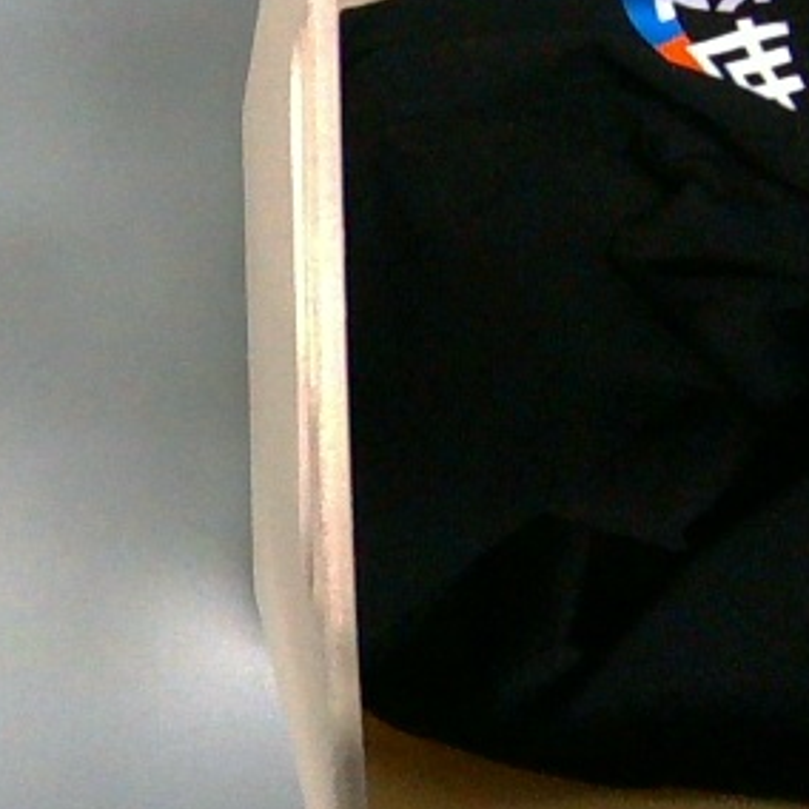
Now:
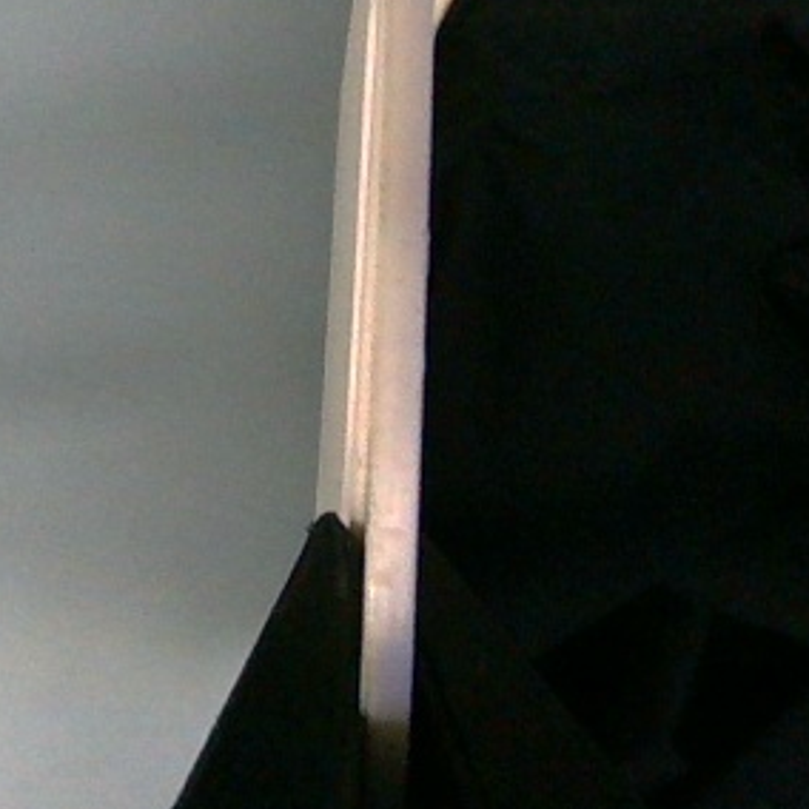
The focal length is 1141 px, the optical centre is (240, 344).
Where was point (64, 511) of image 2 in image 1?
out of view
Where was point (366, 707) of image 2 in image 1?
on the gripper
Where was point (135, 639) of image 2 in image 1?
[3, 534]
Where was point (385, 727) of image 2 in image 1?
on the gripper
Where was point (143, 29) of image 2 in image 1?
out of view
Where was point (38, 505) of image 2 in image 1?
out of view
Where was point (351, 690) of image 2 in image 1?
on the gripper
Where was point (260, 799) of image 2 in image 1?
on the gripper
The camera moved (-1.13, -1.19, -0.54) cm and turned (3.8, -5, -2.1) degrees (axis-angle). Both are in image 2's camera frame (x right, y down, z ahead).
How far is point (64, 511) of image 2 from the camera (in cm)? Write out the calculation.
Match in image 1: out of view, so can't triangulate
Estimated depth ≈ 34.2 cm
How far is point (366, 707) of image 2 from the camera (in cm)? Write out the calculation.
Match in image 1: it moves with the camera, so can't triangulate
Estimated depth ≈ 7.8 cm
